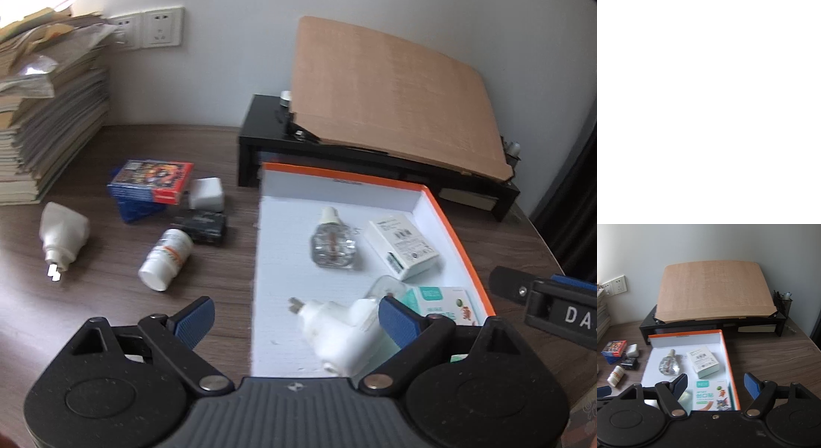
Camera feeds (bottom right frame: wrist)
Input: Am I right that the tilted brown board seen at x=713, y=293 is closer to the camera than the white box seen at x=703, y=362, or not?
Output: no
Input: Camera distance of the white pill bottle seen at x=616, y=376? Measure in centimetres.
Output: Depth: 27.2 cm.
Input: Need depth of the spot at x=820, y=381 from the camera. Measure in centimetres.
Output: Around 23.9 cm.
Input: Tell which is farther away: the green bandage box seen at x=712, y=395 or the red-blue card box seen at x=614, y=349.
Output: The red-blue card box is deeper.
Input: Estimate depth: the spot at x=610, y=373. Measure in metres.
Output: Depth: 0.309 m.
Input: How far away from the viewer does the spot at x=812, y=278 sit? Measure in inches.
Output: Roughly 18.5 in.
